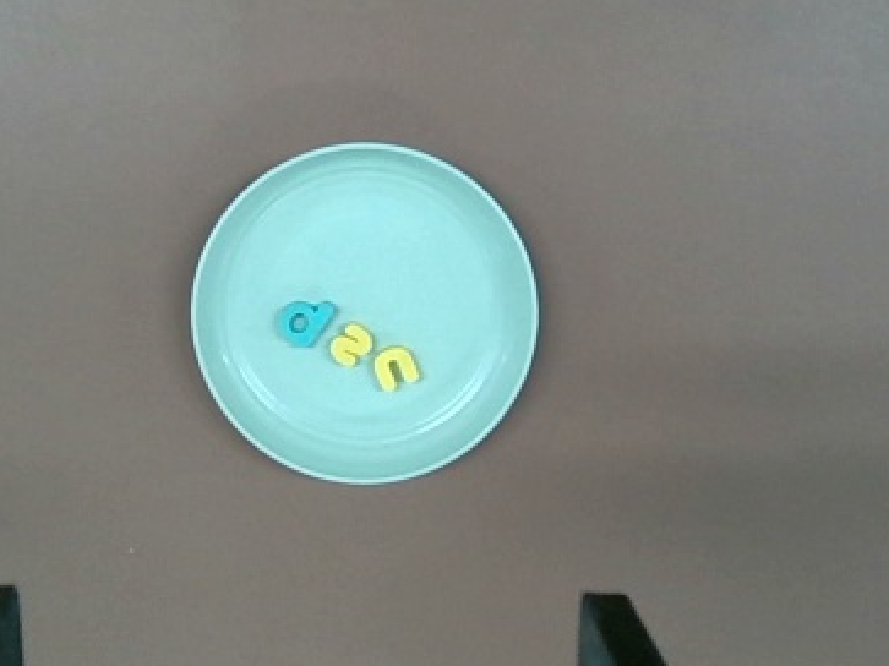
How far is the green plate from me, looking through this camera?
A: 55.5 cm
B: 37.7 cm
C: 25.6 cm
A
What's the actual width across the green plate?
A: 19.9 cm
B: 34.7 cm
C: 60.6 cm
A
